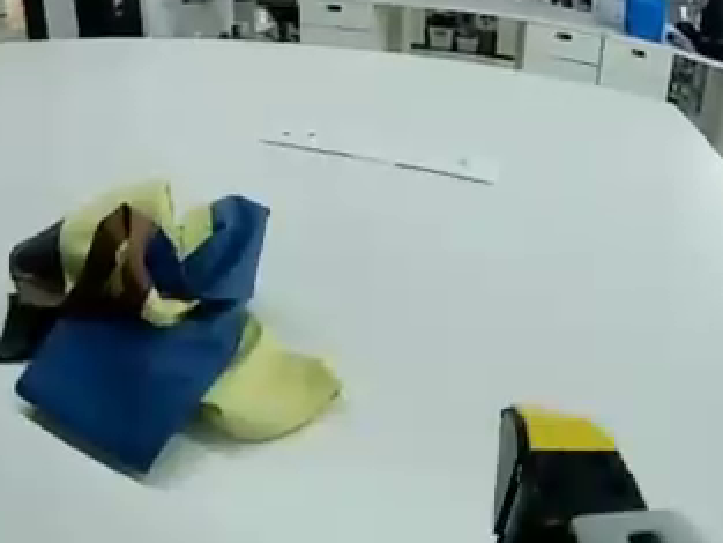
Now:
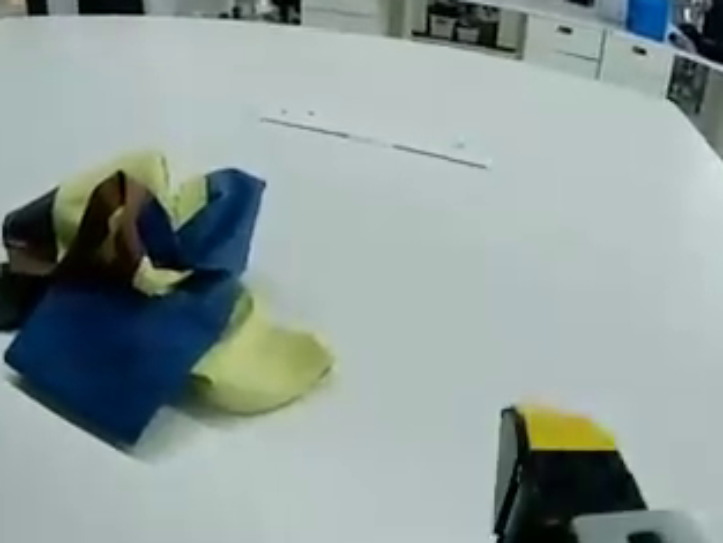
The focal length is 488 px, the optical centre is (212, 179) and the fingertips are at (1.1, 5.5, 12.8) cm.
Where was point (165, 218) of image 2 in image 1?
[171, 249]
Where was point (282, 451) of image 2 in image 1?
[292, 476]
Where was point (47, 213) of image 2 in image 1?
[54, 246]
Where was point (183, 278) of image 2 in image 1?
[190, 308]
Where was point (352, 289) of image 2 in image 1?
[358, 312]
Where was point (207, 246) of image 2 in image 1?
[213, 276]
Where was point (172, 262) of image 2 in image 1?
[178, 293]
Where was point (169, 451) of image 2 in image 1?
[179, 477]
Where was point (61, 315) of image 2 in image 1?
[70, 346]
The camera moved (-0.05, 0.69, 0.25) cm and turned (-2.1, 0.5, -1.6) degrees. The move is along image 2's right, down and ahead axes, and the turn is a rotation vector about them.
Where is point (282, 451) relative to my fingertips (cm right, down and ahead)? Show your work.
Match in image 1: (292, 476)
Lens distortion: too large to triangulate
Depth ~ 22.1 cm
Right of the camera ~ 3.6 cm
Down from the camera ~ 14.0 cm
From the fingertips = (right, down, depth) - fingertips = (3.6, 14.0, 22.1) - (1.1, 5.5, 12.8) = (2.5, 8.5, 9.3) cm
If I closed now, would that point be between the fingertips? no
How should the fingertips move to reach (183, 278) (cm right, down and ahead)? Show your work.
Match in image 1: (190, 308)
Lens distortion: too large to triangulate
Depth ~ 27.0 cm
Right of the camera = (x - centre x) * depth / focal length = (183 - 212) * 27.0 / 488 = -1.6 cm
Down from the camera = (y - centre y) * depth / focal length = (278 - 179) * 27.0 / 488 = 5.5 cm
From the fingertips = (right, down, depth) - fingertips = (-1.6, 5.5, 27.0) - (1.1, 5.5, 12.8) = (-2.7, 0.0, 14.2) cm
If I closed now, would that point be between the fingertips? no
